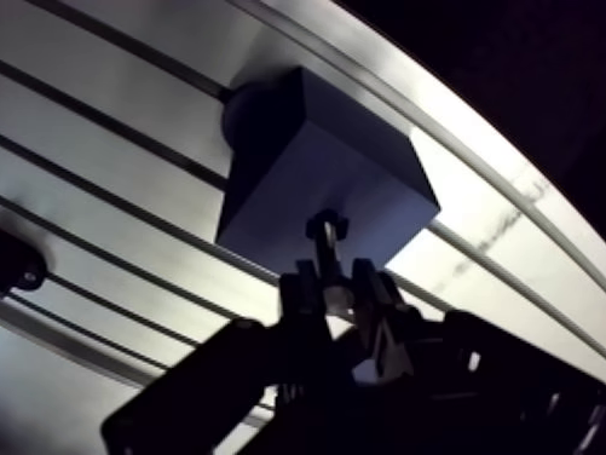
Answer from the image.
What's the depth of the block at (322,171) in this frame? (in m)
Answer:
Approx. 0.187 meters.
I'm trying to figure out if the bolt at (324,246) or point (119,363) is closer to the camera. Which?
Answer:
The bolt at (324,246).
Estimate the distance that separates the bolt at (324,246) and point (67,370). (in m)
Answer:
Approx. 0.325 meters.
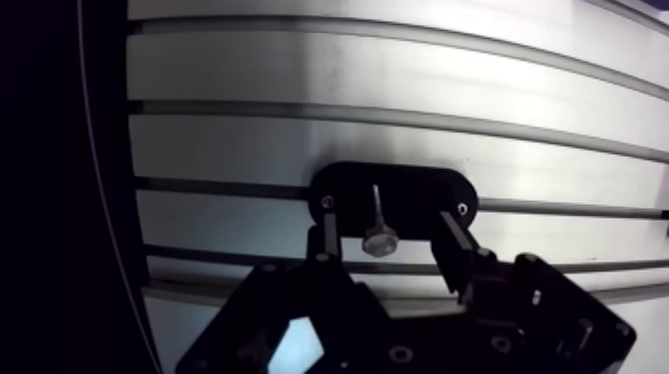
What's the depth of the black oval holder at (408,189) in this frame? (in m)
Answer:
Approx. 0.217 meters.
I'm trying to figure out if point (627,179) or the bolt at (380,239) is closer to the camera. Which?
Answer:
The bolt at (380,239).
Estimate the distance that separates the black oval holder at (408,189) and the slotted table at (398,89). (in m)
Answer:
Approx. 0.058 meters.
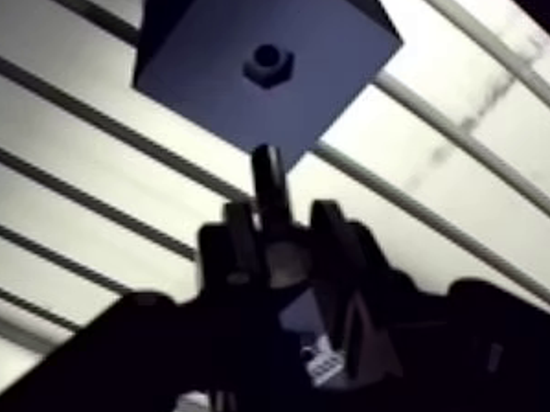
What's the depth of the dark blue block at (238,13) in this frame? (in m)
Answer:
Approx. 0.243 meters.
I'm trying to figure out if point (260,13) or point (0,118) is closer to the camera. Which?
Answer:
Point (260,13).
Estimate the distance that separates the dark blue block at (238,13) and point (162,63). (in m)
Answer:
Approx. 0.033 meters.
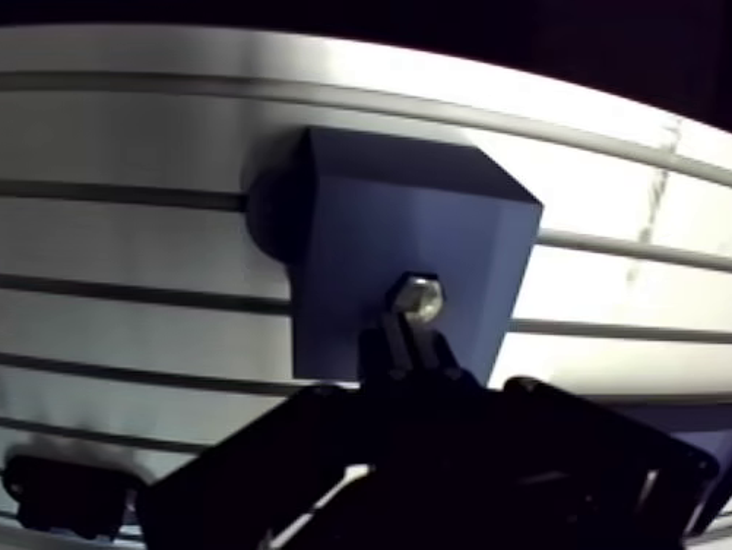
What's the depth of the blue block at (406,242) in this frame? (in m)
Answer:
Approx. 0.174 meters.
I'm trying to figure out if point (384,211) or point (151,442) is closer to the camera. Which?
Answer:
Point (384,211).
Estimate the distance that separates point (520,367) and the blue block at (406,242). (in m)
Answer:
Approx. 0.155 meters.
